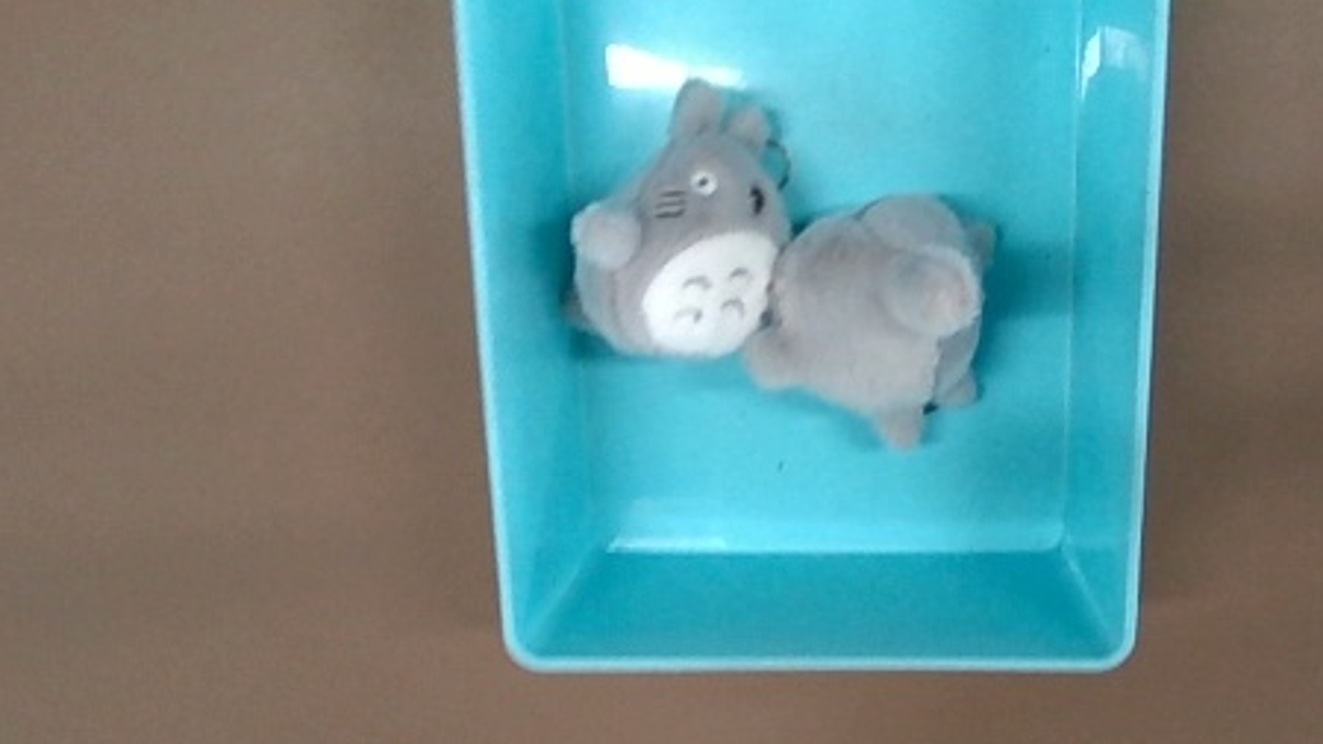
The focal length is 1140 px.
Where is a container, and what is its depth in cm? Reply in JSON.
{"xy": [498, 322], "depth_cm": 42.1}
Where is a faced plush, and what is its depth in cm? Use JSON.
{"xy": [674, 251], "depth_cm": 42.6}
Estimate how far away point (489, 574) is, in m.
0.538
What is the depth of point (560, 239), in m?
0.490
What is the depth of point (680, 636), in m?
0.459
